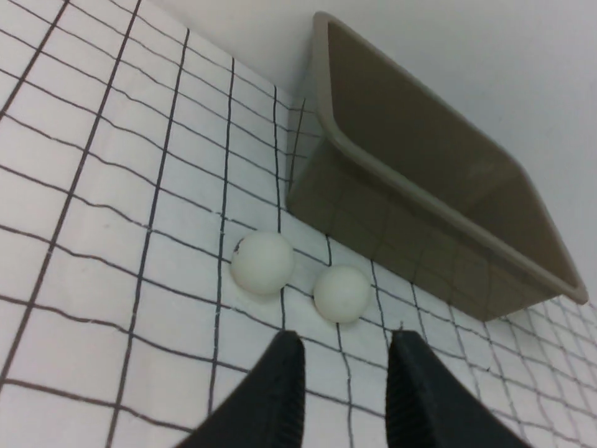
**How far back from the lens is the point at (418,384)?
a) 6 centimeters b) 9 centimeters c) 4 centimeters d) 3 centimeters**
b)

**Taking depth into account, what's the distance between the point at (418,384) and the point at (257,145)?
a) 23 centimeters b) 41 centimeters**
b)

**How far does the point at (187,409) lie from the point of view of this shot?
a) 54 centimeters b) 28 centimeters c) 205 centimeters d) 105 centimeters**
b)

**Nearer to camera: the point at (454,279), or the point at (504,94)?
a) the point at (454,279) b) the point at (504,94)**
a)

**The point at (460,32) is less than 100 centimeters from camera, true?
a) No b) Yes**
b)

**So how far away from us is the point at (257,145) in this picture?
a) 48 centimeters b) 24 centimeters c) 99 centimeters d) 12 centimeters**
a)

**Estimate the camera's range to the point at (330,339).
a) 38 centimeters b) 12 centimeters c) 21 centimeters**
a)

